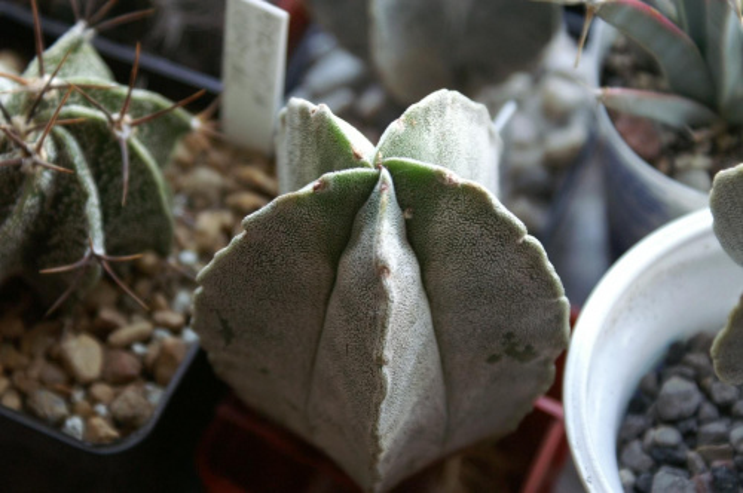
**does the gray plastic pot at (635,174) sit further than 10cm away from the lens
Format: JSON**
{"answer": true}

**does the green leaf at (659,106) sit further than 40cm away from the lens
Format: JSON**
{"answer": false}

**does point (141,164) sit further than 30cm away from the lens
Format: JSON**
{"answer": false}

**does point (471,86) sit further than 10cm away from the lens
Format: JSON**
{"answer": true}

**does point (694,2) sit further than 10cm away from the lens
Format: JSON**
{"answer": true}

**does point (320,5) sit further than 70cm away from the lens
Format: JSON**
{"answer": false}

